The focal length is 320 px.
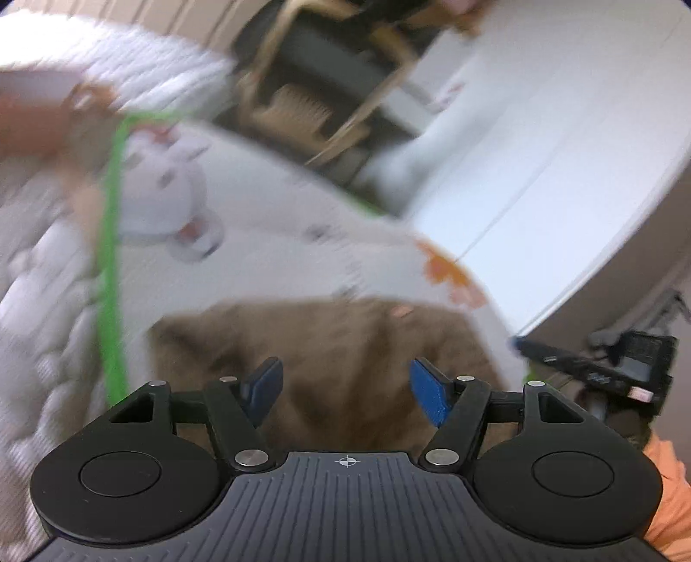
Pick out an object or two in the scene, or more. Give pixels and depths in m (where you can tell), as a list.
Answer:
- smooth printed mat [281, 225]: 0.385 m
- brown garment [346, 346]
- quilted white bed cover [39, 303]

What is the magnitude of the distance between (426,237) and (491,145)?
47.5 centimetres

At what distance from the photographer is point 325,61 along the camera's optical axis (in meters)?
0.871

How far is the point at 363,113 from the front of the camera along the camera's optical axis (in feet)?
3.349

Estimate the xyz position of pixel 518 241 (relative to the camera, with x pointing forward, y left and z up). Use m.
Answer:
(0.925, -0.540, 0.153)

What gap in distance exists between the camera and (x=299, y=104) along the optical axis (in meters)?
0.955

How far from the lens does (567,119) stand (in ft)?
2.658

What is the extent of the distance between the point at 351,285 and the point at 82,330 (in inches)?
11.59

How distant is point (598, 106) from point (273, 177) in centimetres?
106.4

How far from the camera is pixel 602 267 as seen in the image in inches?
26.84

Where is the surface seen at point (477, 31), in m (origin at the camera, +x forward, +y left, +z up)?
(1.291, -0.732, 1.457)

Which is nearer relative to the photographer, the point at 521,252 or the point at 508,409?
the point at 508,409

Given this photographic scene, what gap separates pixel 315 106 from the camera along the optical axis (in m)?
0.974

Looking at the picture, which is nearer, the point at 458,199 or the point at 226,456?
the point at 226,456

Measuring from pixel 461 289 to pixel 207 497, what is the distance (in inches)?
22.99

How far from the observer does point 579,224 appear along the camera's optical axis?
74.7cm

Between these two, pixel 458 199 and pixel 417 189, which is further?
pixel 417 189

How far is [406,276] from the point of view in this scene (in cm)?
48.5
